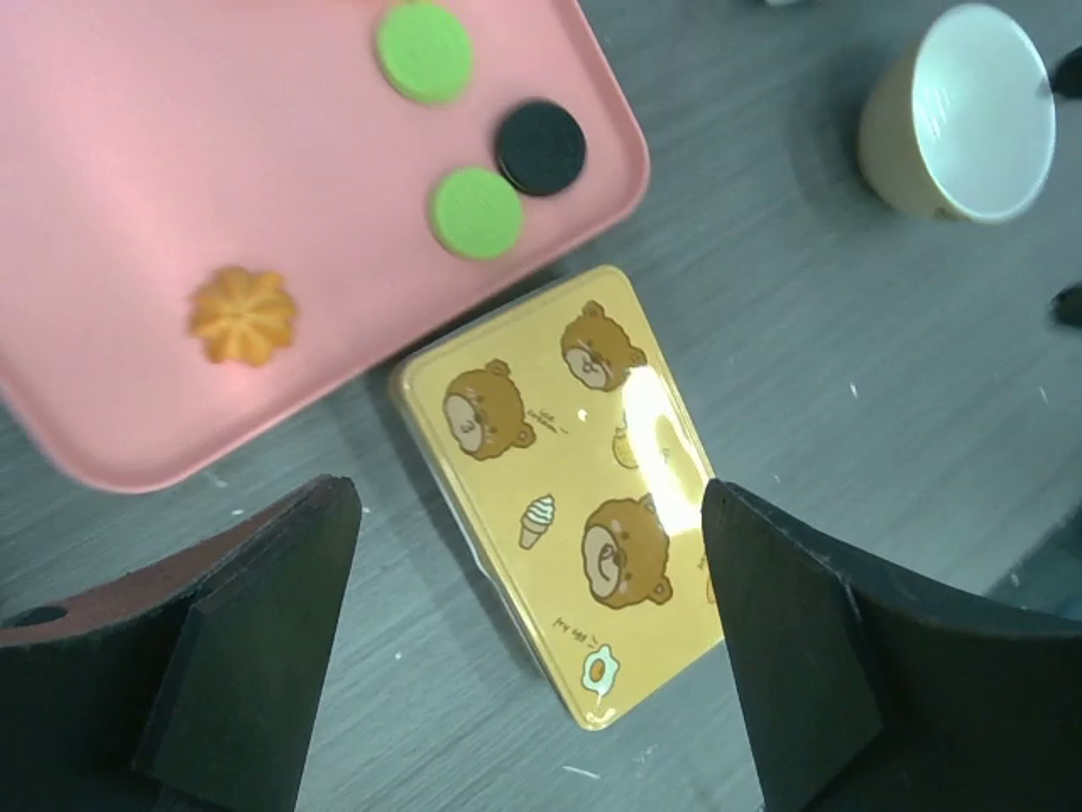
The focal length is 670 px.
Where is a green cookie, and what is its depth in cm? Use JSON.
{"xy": [423, 43], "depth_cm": 30.7}
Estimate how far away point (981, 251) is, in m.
0.460
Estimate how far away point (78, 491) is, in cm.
27.1
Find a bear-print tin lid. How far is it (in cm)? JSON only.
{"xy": [550, 422], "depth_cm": 28.7}
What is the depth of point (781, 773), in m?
0.103
